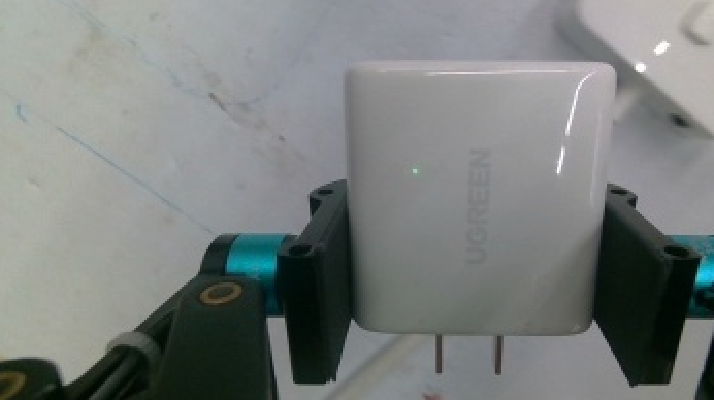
- Could you tell me the width of the white charger @ (x=479, y=135) (cm)?
- Approx. 4.9 centimeters.
